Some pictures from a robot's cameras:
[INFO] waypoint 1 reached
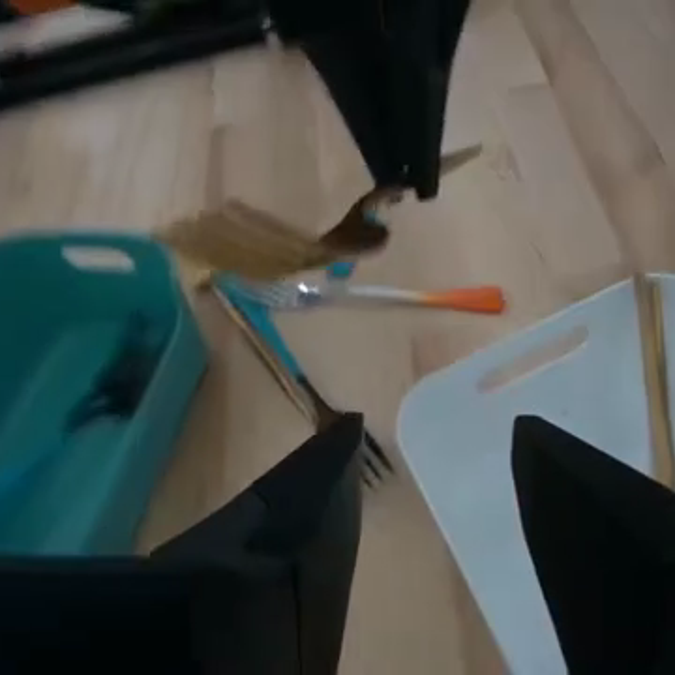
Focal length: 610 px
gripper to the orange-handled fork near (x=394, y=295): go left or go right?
From what I can see, left.
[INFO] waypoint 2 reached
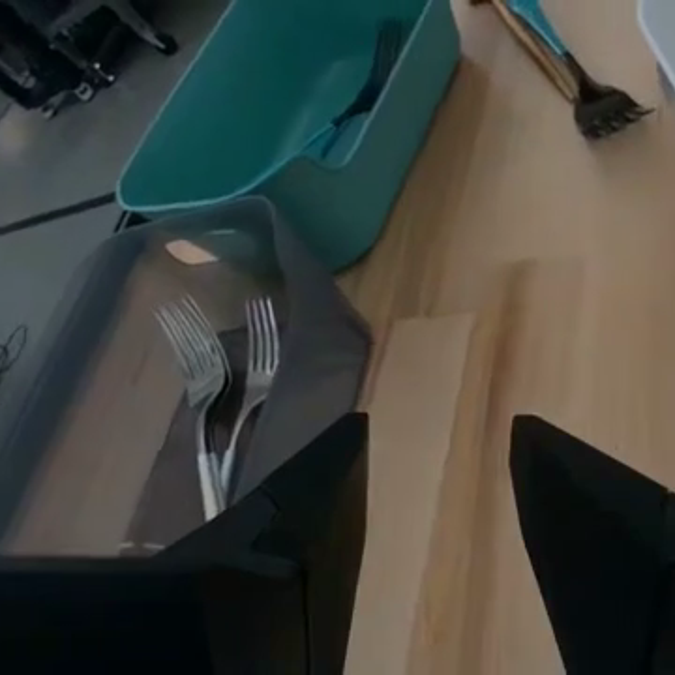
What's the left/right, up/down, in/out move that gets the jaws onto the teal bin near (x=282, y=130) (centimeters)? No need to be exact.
9 cm left, 5 cm up and 34 cm forward.
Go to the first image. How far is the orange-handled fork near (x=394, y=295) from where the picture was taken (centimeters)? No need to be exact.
I'd estimate 38 cm.
